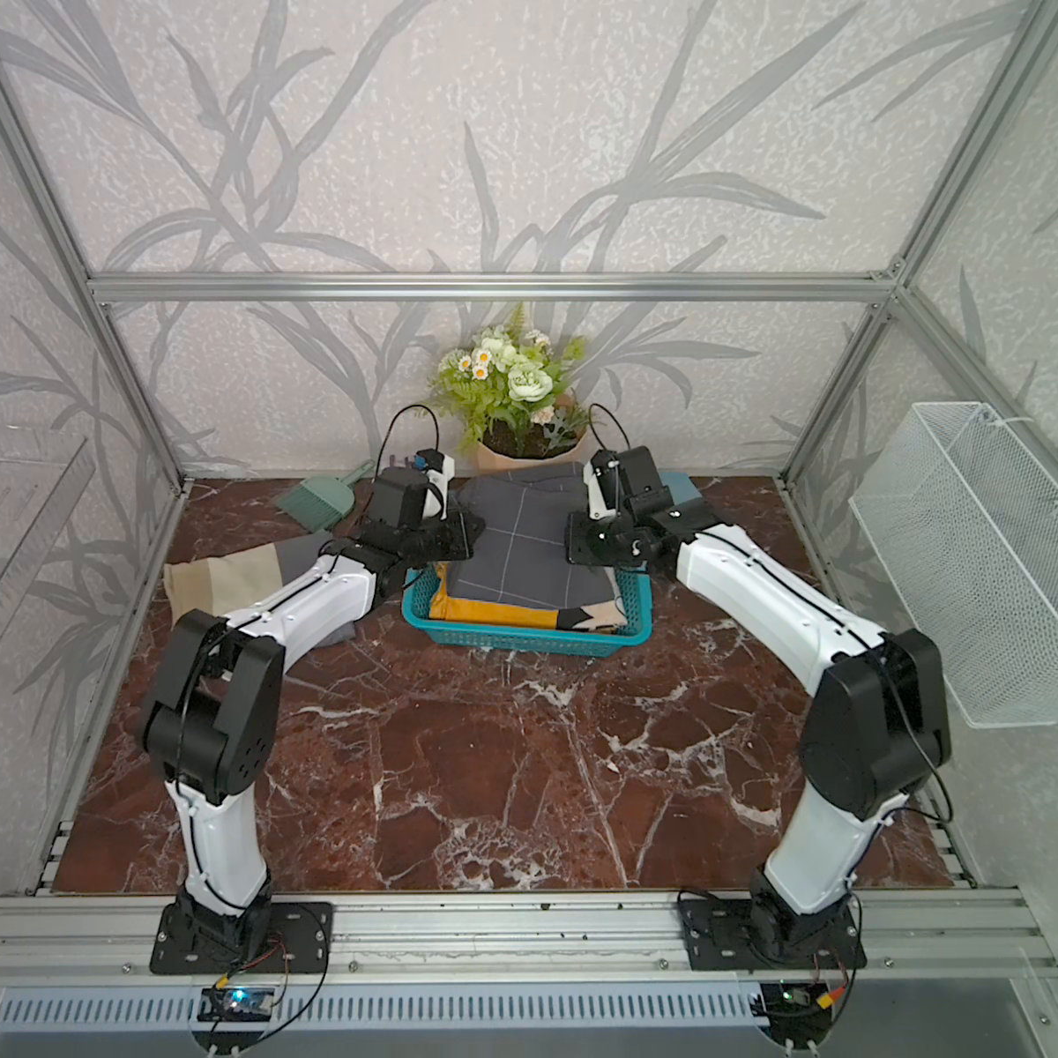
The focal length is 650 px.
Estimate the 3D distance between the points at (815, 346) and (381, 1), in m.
0.814
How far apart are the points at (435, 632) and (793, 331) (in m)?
0.751
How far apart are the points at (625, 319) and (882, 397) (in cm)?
42.6
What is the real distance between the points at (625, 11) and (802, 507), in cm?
88.0
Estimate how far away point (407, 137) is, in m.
0.835
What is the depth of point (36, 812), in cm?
88.4
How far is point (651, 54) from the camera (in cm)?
76.5
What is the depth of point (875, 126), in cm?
82.4
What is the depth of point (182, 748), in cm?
50.6
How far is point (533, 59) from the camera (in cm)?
76.7
